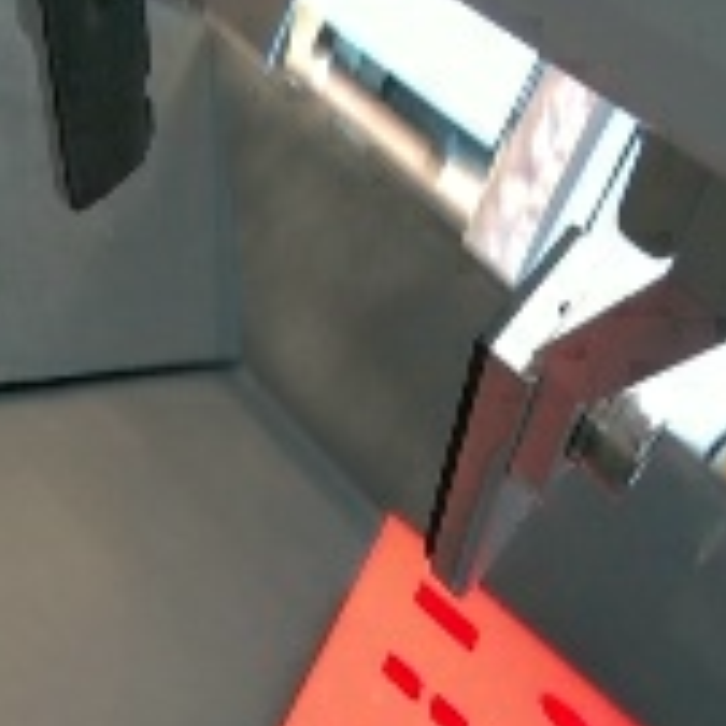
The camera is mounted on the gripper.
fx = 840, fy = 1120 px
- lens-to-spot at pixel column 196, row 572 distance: 43.4 centimeters.
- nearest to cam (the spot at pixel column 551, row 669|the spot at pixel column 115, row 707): The spot at pixel column 115, row 707.
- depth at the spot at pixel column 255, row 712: 38.4 centimeters.
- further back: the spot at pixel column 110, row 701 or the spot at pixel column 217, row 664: The spot at pixel column 217, row 664.
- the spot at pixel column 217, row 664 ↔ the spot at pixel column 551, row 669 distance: 19.0 centimeters.
